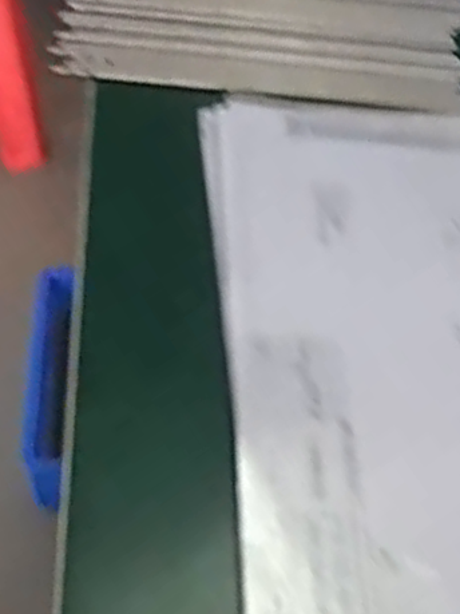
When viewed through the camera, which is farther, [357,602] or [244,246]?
[244,246]

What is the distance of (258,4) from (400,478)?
33.4cm

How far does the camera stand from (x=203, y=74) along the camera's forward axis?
20.75 inches

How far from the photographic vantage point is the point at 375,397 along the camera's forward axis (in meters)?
0.39

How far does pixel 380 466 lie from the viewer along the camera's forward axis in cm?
37.0

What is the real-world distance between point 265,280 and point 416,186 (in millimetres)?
114

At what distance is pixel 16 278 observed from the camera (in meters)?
1.23

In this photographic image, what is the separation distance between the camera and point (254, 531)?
0.35m

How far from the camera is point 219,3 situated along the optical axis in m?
0.56

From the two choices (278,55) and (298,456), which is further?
(278,55)

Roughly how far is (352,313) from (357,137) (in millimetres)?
130

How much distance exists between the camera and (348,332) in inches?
16.14

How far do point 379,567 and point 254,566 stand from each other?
0.157 ft

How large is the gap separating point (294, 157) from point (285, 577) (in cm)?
22.6

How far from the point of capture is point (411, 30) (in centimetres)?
56.4

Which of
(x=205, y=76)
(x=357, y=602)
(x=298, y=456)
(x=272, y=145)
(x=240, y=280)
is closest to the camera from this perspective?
(x=357, y=602)

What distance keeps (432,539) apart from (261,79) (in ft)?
0.97

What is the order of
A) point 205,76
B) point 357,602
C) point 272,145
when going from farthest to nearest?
point 205,76
point 272,145
point 357,602

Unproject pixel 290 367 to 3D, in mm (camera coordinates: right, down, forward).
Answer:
(27, 26, 395)

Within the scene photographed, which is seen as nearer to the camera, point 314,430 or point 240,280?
point 314,430

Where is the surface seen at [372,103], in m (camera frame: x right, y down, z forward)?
(0.087, -0.125, 0.524)

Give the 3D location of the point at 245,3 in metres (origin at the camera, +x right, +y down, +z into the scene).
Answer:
(0.010, -0.199, 0.558)

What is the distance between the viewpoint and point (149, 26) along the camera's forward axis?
53.9cm
